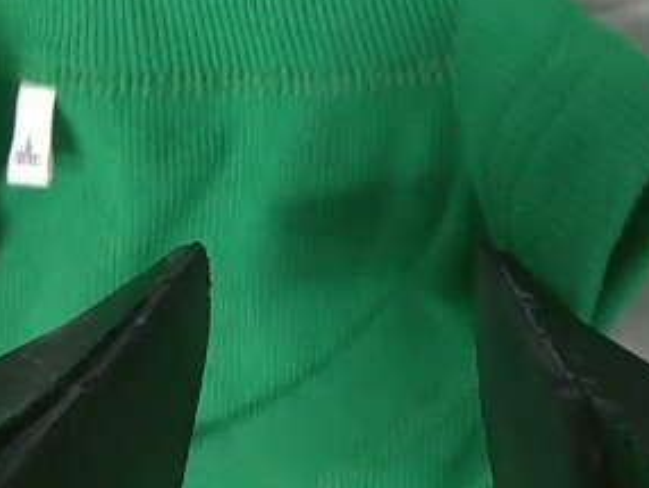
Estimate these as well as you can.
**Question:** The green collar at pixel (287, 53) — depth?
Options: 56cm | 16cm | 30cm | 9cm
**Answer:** 16cm

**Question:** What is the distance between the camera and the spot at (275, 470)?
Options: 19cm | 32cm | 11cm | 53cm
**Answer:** 19cm

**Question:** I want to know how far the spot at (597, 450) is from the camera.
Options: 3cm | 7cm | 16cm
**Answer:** 7cm

